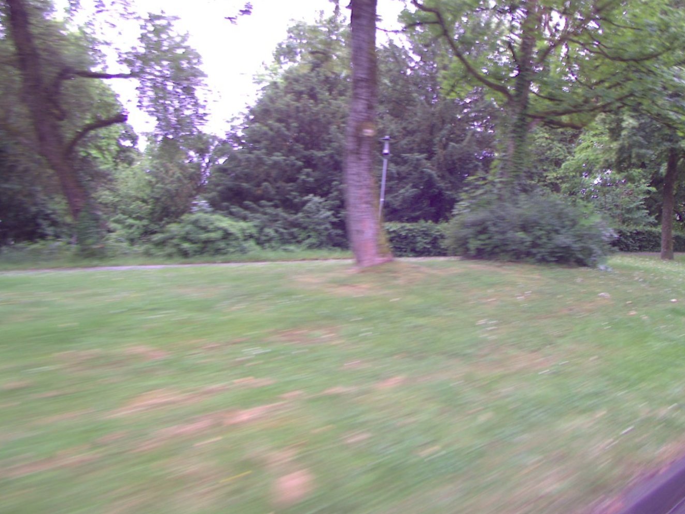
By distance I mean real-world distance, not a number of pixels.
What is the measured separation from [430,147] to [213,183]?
9.25 meters

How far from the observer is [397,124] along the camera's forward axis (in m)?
20.7

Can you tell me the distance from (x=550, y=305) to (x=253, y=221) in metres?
13.2

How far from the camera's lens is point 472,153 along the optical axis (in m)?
19.1

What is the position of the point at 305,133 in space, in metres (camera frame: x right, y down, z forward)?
(-1.47, -4.82, 20.72)

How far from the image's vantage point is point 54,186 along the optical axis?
15.3 meters

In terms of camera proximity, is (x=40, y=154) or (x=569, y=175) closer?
(x=40, y=154)

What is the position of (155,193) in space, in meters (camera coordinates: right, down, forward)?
(-10.33, -3.43, 29.44)

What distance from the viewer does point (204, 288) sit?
6951mm

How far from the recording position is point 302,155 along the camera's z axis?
74.5ft

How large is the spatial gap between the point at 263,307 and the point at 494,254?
18.6 feet

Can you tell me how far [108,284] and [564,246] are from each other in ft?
24.9

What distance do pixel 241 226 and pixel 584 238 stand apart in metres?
11.3

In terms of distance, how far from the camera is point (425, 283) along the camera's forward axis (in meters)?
7.34

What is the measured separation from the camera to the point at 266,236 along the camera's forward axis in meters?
18.0

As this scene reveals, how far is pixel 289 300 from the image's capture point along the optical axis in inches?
249

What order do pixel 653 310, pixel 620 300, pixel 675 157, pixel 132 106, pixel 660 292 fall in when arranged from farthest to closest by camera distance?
1. pixel 675 157
2. pixel 132 106
3. pixel 660 292
4. pixel 620 300
5. pixel 653 310

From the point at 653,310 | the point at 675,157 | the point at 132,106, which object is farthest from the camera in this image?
the point at 675,157

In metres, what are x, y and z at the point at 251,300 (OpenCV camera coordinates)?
(-1.08, 0.49, 6.30)

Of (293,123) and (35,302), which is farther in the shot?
(293,123)

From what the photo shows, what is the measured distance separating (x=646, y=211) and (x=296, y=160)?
18.4m

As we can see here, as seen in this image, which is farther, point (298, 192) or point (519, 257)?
point (298, 192)

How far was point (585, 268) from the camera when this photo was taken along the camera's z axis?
9.08 meters
